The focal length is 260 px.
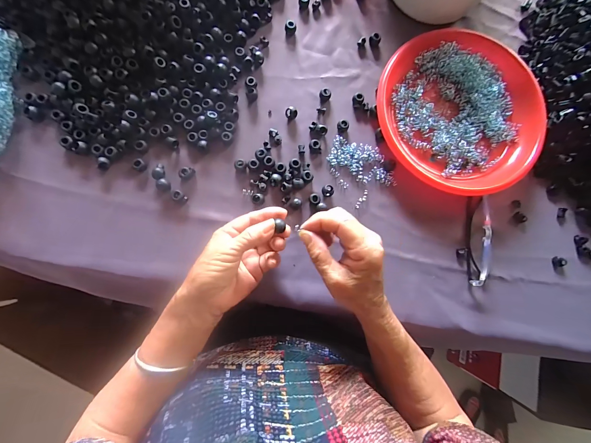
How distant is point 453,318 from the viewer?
0.350 meters

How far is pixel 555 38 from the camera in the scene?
37.1 cm

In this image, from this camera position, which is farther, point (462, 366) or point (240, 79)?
point (462, 366)

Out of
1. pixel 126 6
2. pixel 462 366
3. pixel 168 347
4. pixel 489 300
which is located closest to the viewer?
pixel 168 347

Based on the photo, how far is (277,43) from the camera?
35.6 cm

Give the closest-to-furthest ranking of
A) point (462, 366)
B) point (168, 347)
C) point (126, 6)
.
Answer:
point (168, 347), point (126, 6), point (462, 366)

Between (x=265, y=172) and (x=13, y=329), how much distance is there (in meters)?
0.645

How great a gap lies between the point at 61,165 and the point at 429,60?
49.1 centimetres

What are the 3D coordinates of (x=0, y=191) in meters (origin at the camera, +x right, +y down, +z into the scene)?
(-0.340, -0.035, 0.305)

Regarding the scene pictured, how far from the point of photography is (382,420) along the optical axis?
233 millimetres

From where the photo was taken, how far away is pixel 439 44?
1.185 feet

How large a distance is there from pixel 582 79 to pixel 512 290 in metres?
0.293

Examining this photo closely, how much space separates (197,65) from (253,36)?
0.091 m

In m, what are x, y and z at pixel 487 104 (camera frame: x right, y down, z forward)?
(0.260, -0.159, 0.358)

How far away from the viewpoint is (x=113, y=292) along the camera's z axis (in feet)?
1.244

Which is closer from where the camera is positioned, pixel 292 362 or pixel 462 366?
pixel 292 362

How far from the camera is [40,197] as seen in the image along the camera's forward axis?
308mm

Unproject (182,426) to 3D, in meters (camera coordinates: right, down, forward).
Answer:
(-0.098, 0.177, 0.229)

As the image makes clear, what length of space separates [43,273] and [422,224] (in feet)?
1.571

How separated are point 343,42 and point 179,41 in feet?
0.699

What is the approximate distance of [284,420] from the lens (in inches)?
9.32

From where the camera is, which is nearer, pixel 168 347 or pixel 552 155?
pixel 168 347

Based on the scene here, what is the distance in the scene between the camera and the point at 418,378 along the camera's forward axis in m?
0.284
